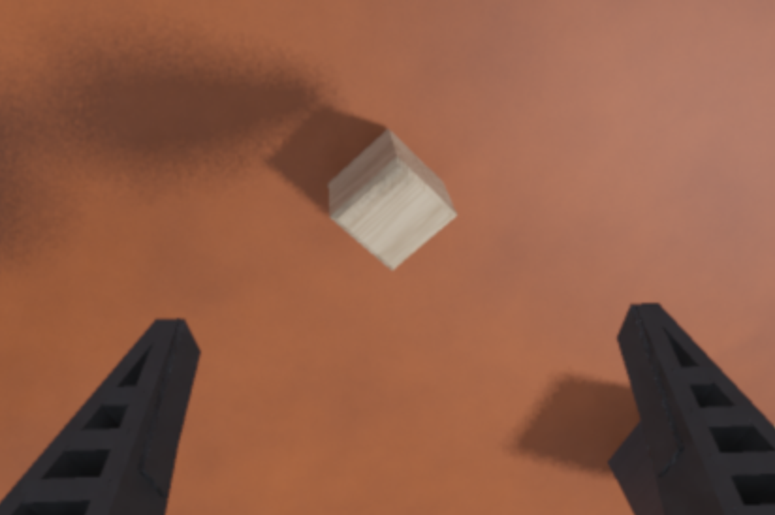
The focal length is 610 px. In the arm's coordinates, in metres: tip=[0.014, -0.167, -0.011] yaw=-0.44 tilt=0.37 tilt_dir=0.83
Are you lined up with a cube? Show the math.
Cube: pixel (390, 200)
Spot straight below the gripper: (385, 213)
Error right in the picture ≈ 0.001 m
Error up in the picture ≈ 0.004 m
Picture right, in the arm's axes = (cos(yaw), sin(yaw)) = (cos(-0.44), sin(-0.44)) = (0.905, -0.426)
Picture up, in the arm's axes = (-sin(yaw), cos(yaw)) = (0.426, 0.905)
Move = error right · picture right + error up · picture up = 0.001 · (0.905, -0.426) + 0.004 · (0.426, 0.905) = (0.003, 0.003) m
Target = tip + move = (0.014, -0.167) + (0.003, 0.003) = (0.017, -0.164) m
Length of the move = √(0.003² + 0.003²) = 0.004 m
Lined up (within 0.02 m)? 0.004 < 0.02, so yes
